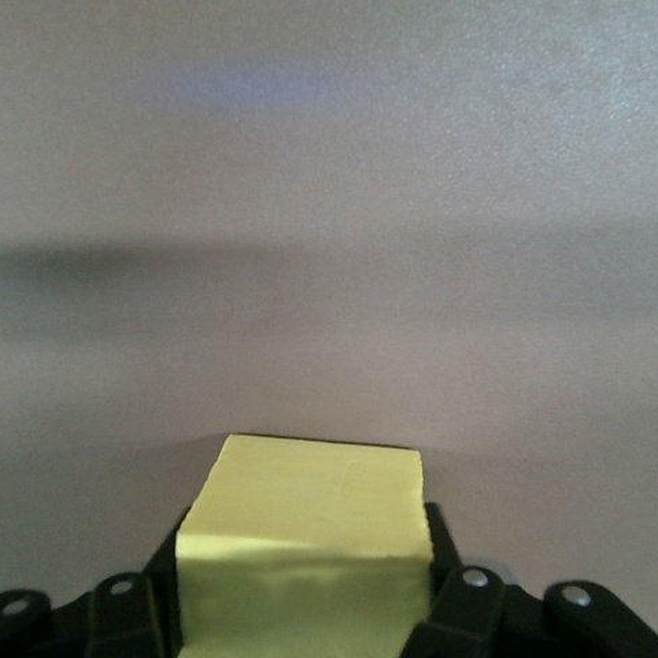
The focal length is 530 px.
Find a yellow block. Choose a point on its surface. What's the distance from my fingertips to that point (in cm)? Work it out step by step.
Where the fingertips would meet: pixel (314, 524), depth: about 16.4 cm
Yellow block: pixel (305, 551), depth: about 11.8 cm
Forward = object depth - fingertip depth = 11.8 - 16.4 = -4.6 cm
Right of the fingertips: about 0.1 cm
Down from the fingertips: about -1.1 cm
Distance = sqrt(forward^2 + right^2 + down^2) = sqrt((-4.6)^2 + 0.1^2 + (-1.1)^2) = 4.7 cm
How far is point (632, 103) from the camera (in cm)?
15.1
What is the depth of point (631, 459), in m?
0.180
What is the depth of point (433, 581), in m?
0.121
